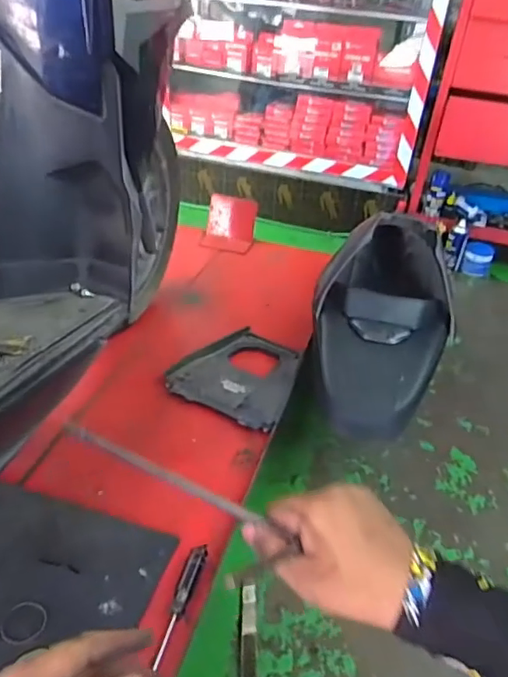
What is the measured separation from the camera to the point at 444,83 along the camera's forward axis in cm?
177.8

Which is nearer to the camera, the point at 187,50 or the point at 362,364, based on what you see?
the point at 362,364

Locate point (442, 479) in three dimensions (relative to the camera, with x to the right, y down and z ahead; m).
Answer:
(0.422, 0.317, 1.224)

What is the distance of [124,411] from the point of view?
101.2 centimetres

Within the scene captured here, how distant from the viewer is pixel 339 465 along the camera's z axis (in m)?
1.209

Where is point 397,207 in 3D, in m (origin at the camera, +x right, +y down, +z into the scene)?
(0.550, -0.499, 2.092)

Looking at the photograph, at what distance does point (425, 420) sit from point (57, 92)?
1.064 meters

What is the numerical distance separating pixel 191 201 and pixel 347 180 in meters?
0.697

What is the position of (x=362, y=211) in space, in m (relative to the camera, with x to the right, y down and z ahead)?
(0.410, -0.480, 2.075)

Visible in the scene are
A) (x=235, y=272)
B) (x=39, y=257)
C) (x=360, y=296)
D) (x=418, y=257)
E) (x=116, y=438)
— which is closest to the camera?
(x=39, y=257)

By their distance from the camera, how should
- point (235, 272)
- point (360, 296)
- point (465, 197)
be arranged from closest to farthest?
1. point (360, 296)
2. point (235, 272)
3. point (465, 197)

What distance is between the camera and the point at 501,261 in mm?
2267

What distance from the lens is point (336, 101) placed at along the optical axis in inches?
76.82

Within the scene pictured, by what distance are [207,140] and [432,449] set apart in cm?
153.9

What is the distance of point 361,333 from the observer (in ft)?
3.664

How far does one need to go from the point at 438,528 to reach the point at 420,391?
310 millimetres

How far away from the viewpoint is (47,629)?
72.0 centimetres

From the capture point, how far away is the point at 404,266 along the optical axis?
4.381ft

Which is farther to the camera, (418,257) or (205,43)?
(205,43)

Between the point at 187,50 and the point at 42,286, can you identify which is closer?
the point at 42,286

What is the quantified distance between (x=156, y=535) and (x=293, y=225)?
5.406 ft

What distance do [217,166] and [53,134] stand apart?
1.534 meters

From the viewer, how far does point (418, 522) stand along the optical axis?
3.628 ft
